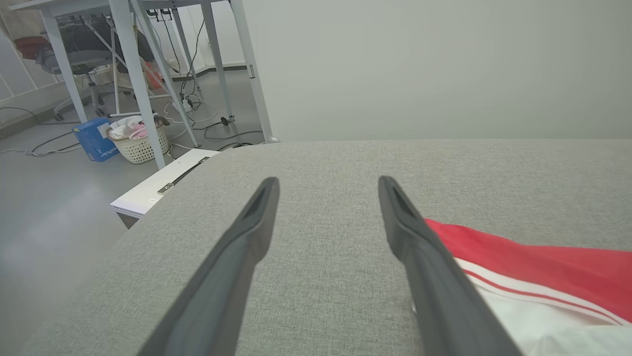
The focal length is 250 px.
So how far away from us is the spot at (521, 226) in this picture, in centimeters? 24.2 cm
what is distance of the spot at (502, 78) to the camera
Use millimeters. 522 mm
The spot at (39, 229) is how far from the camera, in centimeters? 99.7 cm
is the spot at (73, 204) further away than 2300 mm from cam no
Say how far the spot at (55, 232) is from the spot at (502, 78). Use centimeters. 156.5 cm
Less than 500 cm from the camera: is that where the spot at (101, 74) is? yes
